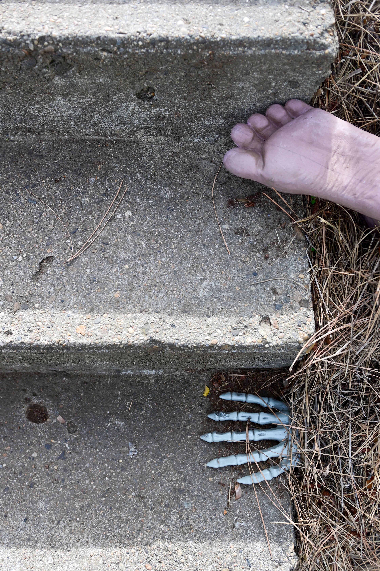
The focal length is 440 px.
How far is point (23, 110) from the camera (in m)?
0.487
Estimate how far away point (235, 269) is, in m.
0.508
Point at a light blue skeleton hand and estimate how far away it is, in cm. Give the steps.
Position in the image: (256, 435)
Endpoints: (220, 397), (289, 466)
Size in the image = √((289 - 220)² + (466 - 397)²) = 98 px
Physical size ≈ 12.8 cm
Distance = focal length × physical size / size in the image = 440 × 12.8 / 98 = 57.5 cm
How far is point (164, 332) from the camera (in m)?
0.485
